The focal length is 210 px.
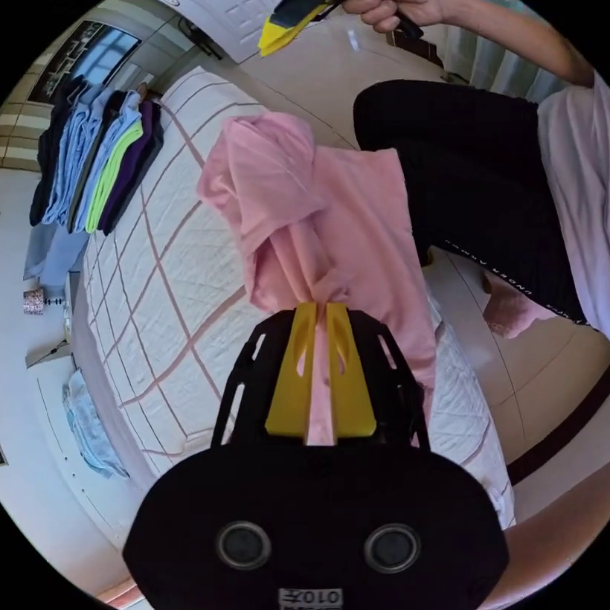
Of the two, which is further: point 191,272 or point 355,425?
point 191,272

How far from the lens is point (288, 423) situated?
0.063 metres

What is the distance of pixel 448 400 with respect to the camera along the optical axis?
0.184 meters

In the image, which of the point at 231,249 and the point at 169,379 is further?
the point at 169,379

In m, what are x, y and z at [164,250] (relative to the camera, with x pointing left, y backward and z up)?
(0.250, -0.318, 0.097)

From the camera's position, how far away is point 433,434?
178 millimetres

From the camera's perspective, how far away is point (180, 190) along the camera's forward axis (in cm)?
30.0

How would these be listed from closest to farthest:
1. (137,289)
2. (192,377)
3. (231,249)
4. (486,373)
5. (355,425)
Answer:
(355,425) → (231,249) → (192,377) → (137,289) → (486,373)

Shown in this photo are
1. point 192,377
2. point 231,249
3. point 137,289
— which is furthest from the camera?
point 137,289

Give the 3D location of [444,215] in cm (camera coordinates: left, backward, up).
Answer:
(-17.7, -21.7, 11.5)

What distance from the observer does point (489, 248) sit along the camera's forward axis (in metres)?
0.204

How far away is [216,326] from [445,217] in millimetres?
339

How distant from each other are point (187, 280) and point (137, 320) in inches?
8.71

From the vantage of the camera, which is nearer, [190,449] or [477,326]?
[190,449]

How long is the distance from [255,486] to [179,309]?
32.8cm

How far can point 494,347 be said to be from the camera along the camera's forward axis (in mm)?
572

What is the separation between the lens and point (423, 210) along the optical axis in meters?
0.230

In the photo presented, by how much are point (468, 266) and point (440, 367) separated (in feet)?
2.000

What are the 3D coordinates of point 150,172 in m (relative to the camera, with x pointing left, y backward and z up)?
(0.367, -0.353, 0.312)

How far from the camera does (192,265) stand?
11.26 inches

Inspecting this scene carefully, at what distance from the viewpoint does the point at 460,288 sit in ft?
1.991

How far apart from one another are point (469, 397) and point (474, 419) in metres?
0.032

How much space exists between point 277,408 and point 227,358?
8.94 inches
